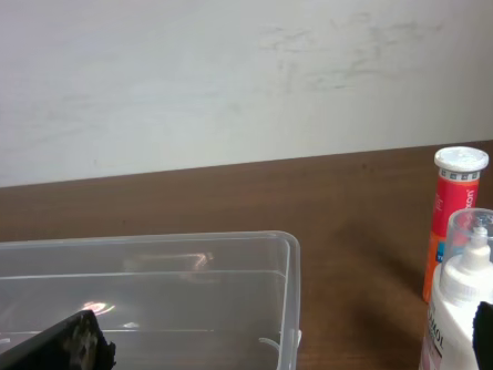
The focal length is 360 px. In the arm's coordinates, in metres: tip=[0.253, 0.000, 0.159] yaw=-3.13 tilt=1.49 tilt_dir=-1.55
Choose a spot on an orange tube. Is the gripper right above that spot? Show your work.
Orange tube: pixel (451, 197)
Going straight down, the gripper lands: below the image
Offset right in the image ≈ 0.122 m
Offset up in the image ≈ 0.161 m
Image right, in the arm's axes = (cos(yaw), sin(yaw)) = (cos(-3.13), sin(-3.13)) = (-1.000, -0.012)
Image up, in the arm's axes = (-sin(yaw), cos(yaw)) = (0.012, -1.000)
Move = offset right · image right + offset up · image up = 0.122 · (-1.000, -0.012) + 0.161 · (0.012, -1.000) = (-0.120, -0.162) m
New position = tip + move = (0.253, 0.000) + (-0.120, -0.162) = (0.133, -0.162) m
Distance to move = √((-0.120)² + (-0.162)²) = 0.202 m
Lined up (within 0.02 m)? 0.202 ≥ 0.02, so no
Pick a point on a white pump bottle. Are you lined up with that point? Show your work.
White pump bottle: pixel (459, 322)
Going straight down, the gripper lands: below the image
Offset right in the image ≈ 0.087 m
Offset up in the image ≈ 0.062 m
Image right, in the arm's axes = (cos(yaw), sin(yaw)) = (cos(-3.13), sin(-3.13)) = (-1.000, -0.012)
Image up, in the arm's axes = (-sin(yaw), cos(yaw)) = (0.012, -1.000)
Move = offset right · image right + offset up · image up = 0.087 · (-1.000, -0.012) + 0.062 · (0.012, -1.000) = (-0.086, -0.063) m
New position = tip + move = (0.253, 0.000) + (-0.086, -0.063) = (0.167, -0.063) m
Distance to move = √((-0.086)² + (-0.063)²) = 0.107 m
Lined up (within 0.02 m)? 0.107 ≥ 0.02, so no
